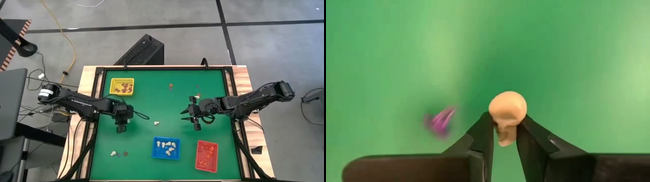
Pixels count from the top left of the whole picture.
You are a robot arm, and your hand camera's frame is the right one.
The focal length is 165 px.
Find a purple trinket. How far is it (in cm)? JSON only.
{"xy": [441, 121], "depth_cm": 12.2}
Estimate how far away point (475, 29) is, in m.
0.115
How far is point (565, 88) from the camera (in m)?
0.121
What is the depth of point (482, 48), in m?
0.117
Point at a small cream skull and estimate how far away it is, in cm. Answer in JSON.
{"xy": [508, 108], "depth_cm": 8.9}
